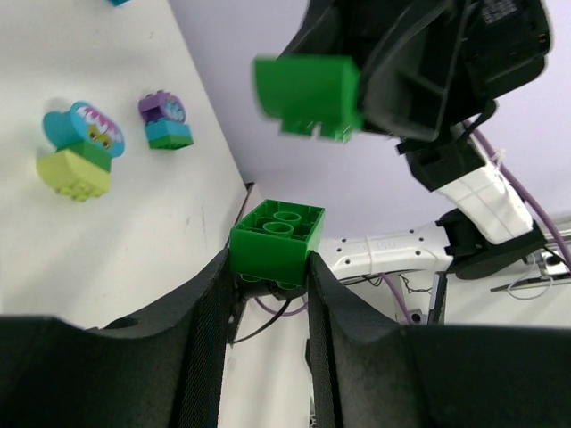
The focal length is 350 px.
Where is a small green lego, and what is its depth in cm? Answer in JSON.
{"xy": [308, 91], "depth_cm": 11.3}
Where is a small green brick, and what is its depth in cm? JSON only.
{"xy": [274, 240], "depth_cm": 13.8}
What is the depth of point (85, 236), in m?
0.314
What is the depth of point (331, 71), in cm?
10.9
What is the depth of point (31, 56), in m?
0.301
